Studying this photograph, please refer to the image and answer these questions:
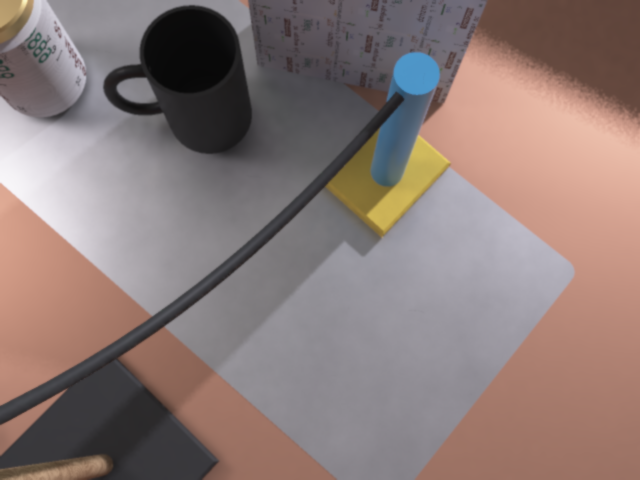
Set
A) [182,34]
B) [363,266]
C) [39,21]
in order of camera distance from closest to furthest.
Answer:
[39,21] < [182,34] < [363,266]

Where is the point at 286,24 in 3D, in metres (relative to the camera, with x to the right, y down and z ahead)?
(-0.025, -0.161, 0.584)

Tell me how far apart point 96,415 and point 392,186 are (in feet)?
0.940

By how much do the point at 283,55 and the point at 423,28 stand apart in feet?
0.440

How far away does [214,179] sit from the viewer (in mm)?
642

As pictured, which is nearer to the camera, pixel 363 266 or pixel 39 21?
pixel 39 21

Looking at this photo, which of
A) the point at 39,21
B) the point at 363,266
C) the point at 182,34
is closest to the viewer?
the point at 39,21

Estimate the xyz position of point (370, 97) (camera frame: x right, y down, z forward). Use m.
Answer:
(0.043, -0.120, 0.660)

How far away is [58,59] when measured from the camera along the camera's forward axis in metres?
0.592

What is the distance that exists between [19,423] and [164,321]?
27.0 cm

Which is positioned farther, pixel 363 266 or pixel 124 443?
pixel 363 266

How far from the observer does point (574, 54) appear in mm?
671

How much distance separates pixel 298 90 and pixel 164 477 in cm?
32.6

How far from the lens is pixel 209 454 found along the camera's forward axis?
57.9 cm

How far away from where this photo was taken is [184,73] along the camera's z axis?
637 mm

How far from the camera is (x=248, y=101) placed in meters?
0.619

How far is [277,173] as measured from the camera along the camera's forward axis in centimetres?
64.3

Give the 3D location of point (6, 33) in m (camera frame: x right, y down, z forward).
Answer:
(-0.210, -0.138, 0.526)

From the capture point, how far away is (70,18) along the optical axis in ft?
2.208

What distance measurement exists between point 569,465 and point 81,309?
1.295 ft

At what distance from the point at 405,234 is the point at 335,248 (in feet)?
0.190

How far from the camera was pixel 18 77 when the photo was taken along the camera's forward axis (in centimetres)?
57.4

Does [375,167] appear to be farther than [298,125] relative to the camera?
No
